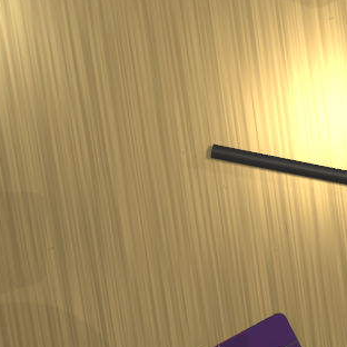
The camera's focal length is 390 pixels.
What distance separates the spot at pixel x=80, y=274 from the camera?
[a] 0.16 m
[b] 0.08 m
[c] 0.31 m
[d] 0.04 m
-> [a] 0.16 m
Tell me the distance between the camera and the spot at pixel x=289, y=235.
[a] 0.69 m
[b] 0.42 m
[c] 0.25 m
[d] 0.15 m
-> [d] 0.15 m
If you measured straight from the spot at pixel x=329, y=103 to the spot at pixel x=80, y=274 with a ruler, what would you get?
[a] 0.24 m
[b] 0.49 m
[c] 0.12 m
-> [c] 0.12 m
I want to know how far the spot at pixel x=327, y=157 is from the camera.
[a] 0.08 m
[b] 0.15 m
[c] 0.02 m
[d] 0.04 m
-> [b] 0.15 m
